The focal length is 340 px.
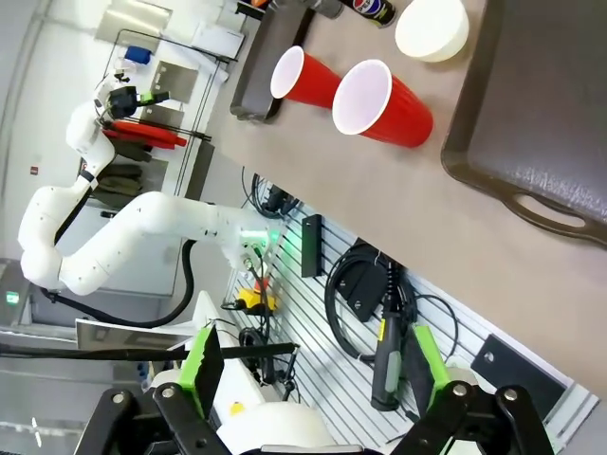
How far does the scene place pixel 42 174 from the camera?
3.05m

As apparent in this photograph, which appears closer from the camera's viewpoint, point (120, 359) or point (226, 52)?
point (120, 359)

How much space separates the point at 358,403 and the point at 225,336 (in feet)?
1.74

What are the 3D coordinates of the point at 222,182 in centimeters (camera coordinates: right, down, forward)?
(-90.2, -55.3, 352.1)

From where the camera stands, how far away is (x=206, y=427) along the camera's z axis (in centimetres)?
7.9

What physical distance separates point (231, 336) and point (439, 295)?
0.71 m

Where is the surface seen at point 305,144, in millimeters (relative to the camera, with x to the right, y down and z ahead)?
(-5, -177, 658)

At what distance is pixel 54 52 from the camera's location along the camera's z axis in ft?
8.36

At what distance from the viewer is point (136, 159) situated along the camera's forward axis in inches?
138.05

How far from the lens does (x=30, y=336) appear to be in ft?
8.65

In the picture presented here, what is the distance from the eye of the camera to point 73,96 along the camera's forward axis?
2884 mm

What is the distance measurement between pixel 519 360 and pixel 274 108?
2.324 feet

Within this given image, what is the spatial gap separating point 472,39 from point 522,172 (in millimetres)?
203

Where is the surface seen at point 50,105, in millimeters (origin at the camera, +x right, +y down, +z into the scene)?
(-2775, -1395, 2788)

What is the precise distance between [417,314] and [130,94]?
89.6 centimetres

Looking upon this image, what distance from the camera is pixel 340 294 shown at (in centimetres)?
71.6

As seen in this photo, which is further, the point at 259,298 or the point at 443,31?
the point at 259,298

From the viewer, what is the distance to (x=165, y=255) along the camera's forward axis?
427.0 centimetres

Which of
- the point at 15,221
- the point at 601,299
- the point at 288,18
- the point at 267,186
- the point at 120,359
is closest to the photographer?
the point at 601,299

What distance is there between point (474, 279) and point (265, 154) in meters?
0.58

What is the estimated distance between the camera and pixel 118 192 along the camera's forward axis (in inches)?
140.11

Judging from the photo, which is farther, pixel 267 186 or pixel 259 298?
pixel 267 186

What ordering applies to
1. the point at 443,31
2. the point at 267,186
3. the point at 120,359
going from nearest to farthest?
the point at 443,31 < the point at 120,359 < the point at 267,186
